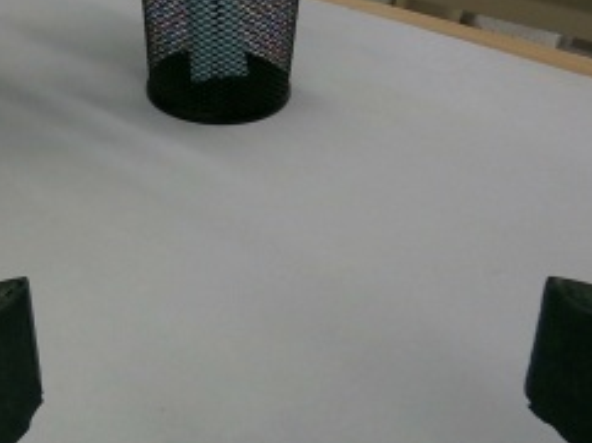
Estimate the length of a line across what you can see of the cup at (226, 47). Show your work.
Actual size ≈ 7.5 cm
Edges: (148, 47), (292, 47)
Size in pixels = 292 − 148 = 144 px
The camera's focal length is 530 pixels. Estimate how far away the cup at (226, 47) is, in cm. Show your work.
Distance = focal length × actual size ÷ size in pixels = 530 × 7.5 ÷ 144 = 27.6 cm
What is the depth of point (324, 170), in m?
0.26
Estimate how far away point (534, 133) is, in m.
0.29
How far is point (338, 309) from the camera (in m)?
0.19
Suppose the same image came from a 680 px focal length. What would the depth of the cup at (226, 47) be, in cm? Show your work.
Distance = focal length × actual size ÷ size in pixels = 680 × 7.5 ÷ 144 = 35.4 cm
